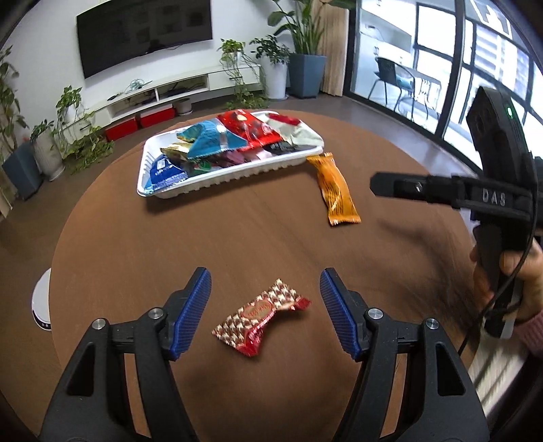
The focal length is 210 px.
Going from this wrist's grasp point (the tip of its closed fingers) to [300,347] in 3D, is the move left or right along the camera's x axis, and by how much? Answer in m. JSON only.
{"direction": "right", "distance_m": 0.033}

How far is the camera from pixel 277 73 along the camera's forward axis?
208.1 centimetres

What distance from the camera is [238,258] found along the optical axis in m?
0.24

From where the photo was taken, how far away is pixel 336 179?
0.890 feet

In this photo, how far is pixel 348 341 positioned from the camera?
72mm

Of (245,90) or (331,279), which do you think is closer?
(331,279)

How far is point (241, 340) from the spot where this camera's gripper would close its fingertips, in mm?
89

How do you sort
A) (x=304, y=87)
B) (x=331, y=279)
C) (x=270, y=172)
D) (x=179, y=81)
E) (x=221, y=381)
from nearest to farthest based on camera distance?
(x=331, y=279)
(x=221, y=381)
(x=270, y=172)
(x=179, y=81)
(x=304, y=87)

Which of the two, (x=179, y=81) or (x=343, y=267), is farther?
(x=179, y=81)

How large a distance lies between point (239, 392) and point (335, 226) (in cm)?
22.9

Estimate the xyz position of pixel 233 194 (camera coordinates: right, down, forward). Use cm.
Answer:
(-4.9, -3.7, 31.7)

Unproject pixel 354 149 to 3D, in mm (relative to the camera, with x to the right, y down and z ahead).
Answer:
(199, -155, 418)

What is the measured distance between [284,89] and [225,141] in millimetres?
2556

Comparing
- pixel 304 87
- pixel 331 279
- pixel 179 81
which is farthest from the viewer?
pixel 304 87

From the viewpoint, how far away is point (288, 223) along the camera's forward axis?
27.6 centimetres

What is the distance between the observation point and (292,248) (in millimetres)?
248

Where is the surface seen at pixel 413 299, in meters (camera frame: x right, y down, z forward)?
(0.177, 0.097, 0.189)

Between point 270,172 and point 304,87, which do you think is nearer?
point 270,172

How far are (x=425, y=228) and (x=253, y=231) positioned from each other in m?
0.27

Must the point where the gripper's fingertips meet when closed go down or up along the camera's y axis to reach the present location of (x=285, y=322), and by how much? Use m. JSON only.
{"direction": "down", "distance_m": 0.068}

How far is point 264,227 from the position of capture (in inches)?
10.73

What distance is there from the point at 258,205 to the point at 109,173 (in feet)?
1.25

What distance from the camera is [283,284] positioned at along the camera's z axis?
0.673 ft

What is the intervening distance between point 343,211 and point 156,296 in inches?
10.25

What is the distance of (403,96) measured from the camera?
84.23 inches

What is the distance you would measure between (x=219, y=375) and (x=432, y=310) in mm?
249

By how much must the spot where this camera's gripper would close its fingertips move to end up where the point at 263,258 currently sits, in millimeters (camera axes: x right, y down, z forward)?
(-2, 11, 110)
